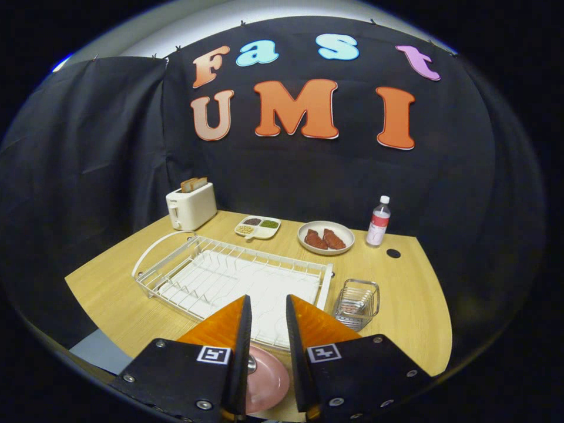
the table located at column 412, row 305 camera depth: 34 centimeters
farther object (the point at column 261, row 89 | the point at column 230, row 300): The point at column 261, row 89
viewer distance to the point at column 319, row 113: 63 centimeters
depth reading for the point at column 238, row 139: 79 centimeters
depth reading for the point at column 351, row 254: 57 centimeters
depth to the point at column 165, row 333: 26 centimeters
